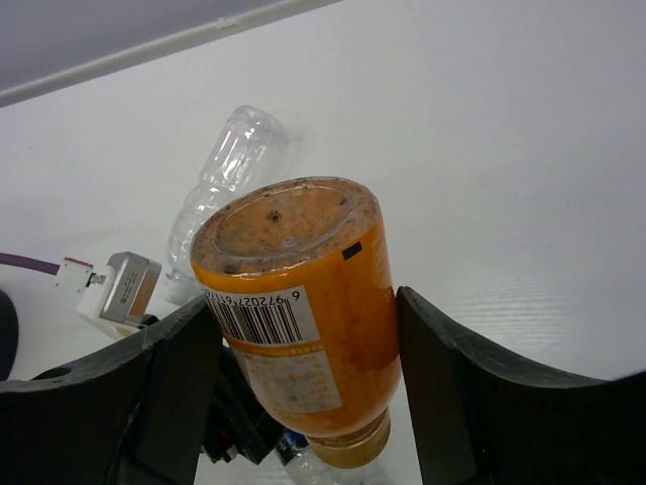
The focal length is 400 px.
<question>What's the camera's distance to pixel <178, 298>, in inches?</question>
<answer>15.3 inches</answer>
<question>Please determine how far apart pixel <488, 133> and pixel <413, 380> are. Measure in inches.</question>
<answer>13.0 inches</answer>
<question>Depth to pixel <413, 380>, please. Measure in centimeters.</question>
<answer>11.9 centimeters</answer>
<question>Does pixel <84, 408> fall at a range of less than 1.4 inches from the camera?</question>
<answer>No</answer>
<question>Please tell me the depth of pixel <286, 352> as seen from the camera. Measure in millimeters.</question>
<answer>112 millimeters</answer>
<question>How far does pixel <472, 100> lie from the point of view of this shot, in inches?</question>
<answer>15.7 inches</answer>
